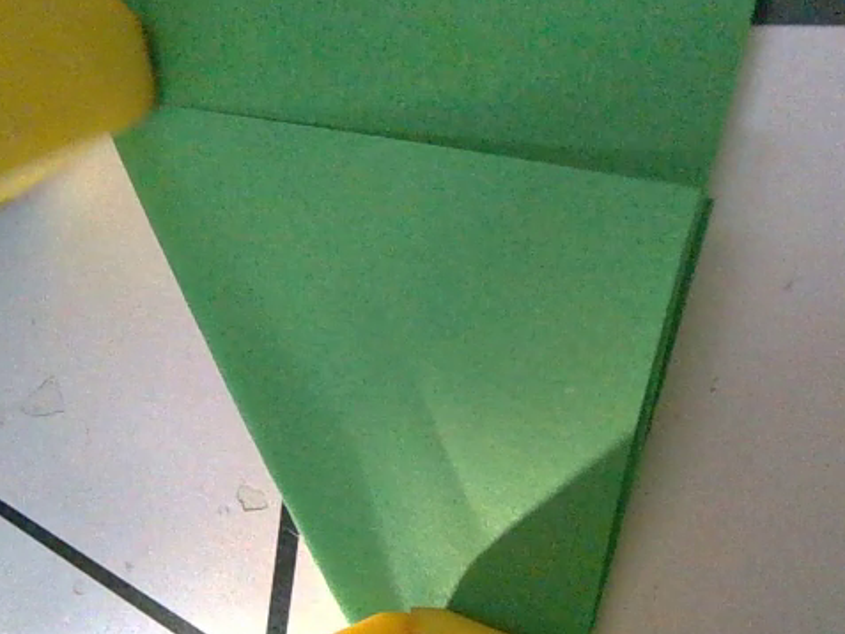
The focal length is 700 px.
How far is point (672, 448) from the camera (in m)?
0.073
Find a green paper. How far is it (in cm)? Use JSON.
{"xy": [434, 323], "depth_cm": 8.4}
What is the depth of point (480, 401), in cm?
8.2
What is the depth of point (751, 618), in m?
0.071
